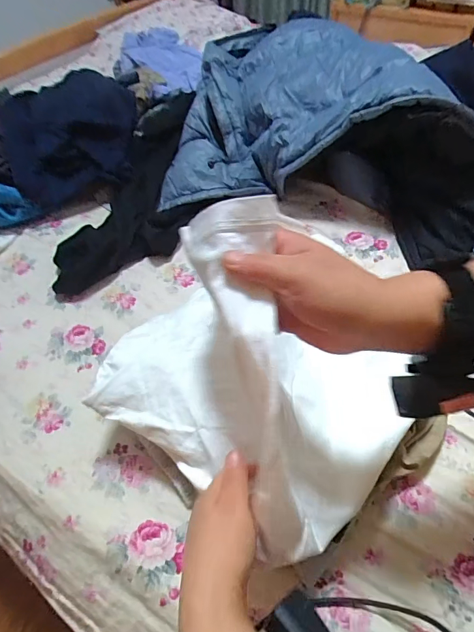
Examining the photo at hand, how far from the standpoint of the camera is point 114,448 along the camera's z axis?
48.0 centimetres

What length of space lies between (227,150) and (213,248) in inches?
21.02

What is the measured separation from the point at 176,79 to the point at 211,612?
1.080 m

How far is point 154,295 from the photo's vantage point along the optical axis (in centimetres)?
63.2

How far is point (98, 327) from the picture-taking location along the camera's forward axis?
1.976ft

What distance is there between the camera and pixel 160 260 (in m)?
0.686

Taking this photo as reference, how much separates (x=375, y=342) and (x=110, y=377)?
0.938 ft

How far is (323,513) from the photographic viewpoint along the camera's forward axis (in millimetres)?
346

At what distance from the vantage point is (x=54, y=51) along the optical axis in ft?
3.880

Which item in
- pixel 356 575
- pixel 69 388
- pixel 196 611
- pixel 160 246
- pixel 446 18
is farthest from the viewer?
pixel 446 18

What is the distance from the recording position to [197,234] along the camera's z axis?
31.5cm

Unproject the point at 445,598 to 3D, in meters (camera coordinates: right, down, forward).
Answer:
(0.193, 0.261, 0.377)

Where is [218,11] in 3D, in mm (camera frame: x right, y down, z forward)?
(-56, -901, 1224)

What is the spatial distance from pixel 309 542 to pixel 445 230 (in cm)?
51.3

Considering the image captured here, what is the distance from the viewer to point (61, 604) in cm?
42.9

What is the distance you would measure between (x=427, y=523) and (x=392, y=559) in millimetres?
52

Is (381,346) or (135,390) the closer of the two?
(381,346)

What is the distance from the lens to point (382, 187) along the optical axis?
2.337 feet

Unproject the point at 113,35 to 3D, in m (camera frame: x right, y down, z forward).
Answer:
(-0.353, -0.799, 1.173)

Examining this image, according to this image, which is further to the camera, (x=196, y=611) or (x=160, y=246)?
(x=160, y=246)

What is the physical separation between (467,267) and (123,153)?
2.262 feet

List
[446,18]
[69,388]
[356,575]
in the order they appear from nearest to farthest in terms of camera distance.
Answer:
[356,575] → [69,388] → [446,18]
